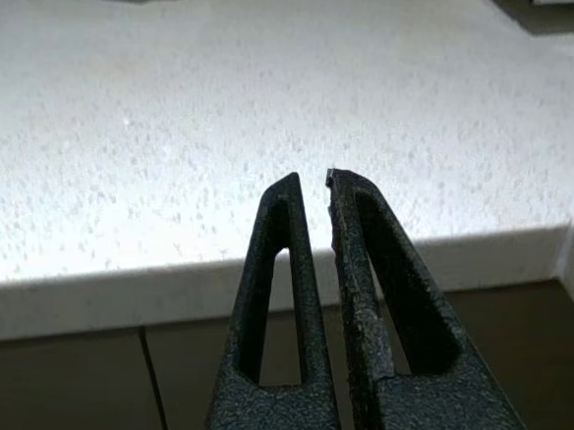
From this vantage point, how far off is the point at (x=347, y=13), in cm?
53.5 centimeters
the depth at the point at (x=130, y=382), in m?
0.348 meters
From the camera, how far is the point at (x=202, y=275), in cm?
30.6 centimeters
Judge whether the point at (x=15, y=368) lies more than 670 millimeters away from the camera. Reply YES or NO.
NO
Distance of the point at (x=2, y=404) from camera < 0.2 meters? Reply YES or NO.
NO
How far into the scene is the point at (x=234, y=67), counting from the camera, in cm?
45.9 centimeters
